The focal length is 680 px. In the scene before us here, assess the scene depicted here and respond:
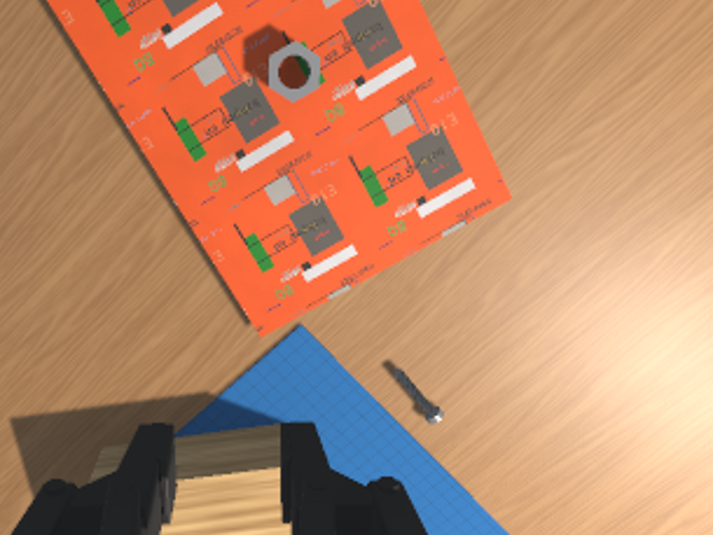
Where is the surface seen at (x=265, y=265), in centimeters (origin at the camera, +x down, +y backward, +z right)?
(-0.1, -38.6, -5.4)

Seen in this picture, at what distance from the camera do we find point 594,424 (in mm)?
456

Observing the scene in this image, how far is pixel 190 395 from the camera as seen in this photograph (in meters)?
0.411

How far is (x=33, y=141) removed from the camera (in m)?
0.357

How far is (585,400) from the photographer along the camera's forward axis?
0.450 metres

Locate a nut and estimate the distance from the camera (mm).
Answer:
(312, 78), 350 mm

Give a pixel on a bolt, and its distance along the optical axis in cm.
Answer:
(419, 398), 42.4 cm

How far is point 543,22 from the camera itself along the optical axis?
38.4 cm

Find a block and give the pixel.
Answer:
(220,498)

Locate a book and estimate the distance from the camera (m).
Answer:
(206,31), 0.348 m

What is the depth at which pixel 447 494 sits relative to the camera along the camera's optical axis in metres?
0.454

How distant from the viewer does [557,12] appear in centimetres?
38.4

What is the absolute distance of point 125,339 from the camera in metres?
0.394
